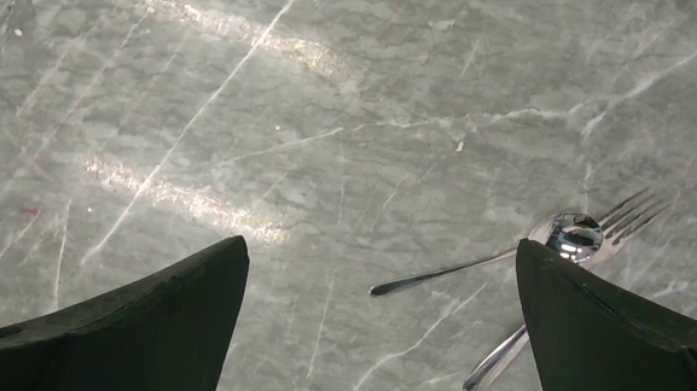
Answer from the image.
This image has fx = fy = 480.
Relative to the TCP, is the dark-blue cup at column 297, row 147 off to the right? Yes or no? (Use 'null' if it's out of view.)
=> null
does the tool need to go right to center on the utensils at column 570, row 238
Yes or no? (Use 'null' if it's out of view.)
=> yes
